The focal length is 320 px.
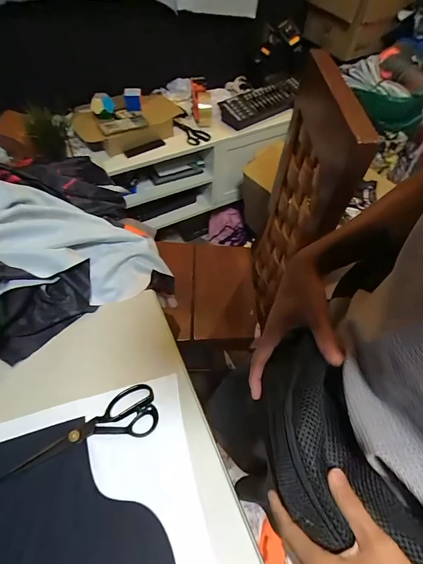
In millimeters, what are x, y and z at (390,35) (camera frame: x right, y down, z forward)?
(753, -1037, 1338)

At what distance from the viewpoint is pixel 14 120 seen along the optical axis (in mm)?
971

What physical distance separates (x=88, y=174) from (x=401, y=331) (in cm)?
89.9

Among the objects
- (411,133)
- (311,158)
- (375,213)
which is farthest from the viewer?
(411,133)

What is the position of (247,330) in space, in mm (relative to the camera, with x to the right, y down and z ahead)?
(108, 147, 955)

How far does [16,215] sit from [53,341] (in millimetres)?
244

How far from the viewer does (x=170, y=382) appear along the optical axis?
22.41 inches

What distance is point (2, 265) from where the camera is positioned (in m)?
0.552

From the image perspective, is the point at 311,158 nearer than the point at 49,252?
No

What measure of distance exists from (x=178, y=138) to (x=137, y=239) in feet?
2.166

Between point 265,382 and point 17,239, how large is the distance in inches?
19.46

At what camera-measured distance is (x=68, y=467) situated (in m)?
0.493

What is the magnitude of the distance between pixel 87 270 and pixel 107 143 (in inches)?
25.04

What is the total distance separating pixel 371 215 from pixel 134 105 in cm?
108.5

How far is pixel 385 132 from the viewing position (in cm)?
109.4

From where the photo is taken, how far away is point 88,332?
2.110 ft

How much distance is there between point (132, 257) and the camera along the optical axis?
0.686 metres

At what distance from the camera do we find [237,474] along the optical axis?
2.268 ft

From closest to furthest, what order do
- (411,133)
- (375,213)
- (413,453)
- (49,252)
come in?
(413,453), (375,213), (49,252), (411,133)

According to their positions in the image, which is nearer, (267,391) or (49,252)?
(267,391)

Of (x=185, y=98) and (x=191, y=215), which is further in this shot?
(x=191, y=215)

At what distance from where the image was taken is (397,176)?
4.245 feet

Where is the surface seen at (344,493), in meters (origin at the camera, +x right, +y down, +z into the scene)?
(0.113, 0.180, 0.270)
